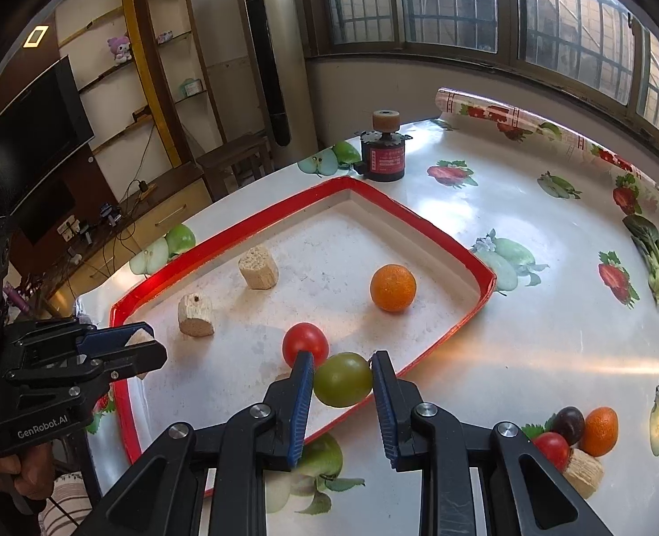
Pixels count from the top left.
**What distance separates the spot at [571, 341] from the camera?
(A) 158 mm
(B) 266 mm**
(A) 158 mm

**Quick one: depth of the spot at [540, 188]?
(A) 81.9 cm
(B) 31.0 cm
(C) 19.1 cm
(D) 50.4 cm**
(B) 31.0 cm

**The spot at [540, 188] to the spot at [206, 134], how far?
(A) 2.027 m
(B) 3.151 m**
(A) 2.027 m

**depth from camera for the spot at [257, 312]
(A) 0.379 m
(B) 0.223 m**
(B) 0.223 m

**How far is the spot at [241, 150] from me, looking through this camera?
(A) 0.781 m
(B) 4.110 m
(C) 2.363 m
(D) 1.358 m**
(D) 1.358 m

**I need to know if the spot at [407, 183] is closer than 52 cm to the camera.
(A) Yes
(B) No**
(A) Yes

